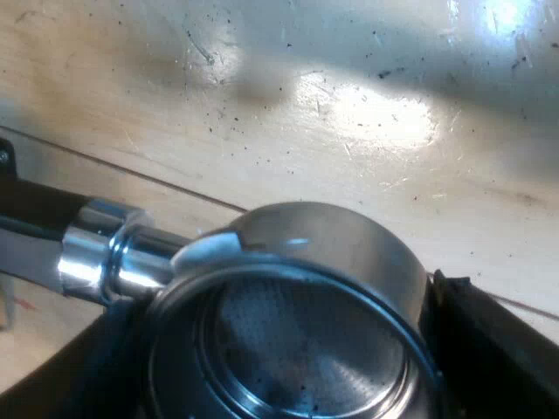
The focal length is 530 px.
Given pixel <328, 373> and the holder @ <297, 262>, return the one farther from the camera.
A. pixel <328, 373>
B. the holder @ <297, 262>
A
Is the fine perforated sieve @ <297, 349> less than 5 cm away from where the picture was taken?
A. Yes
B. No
B
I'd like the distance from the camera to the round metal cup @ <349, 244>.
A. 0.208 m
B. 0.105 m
B
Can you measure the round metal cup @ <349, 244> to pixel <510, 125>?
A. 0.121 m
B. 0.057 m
A
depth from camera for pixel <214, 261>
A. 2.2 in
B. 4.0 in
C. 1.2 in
B
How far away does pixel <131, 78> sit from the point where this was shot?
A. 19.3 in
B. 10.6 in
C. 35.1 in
B
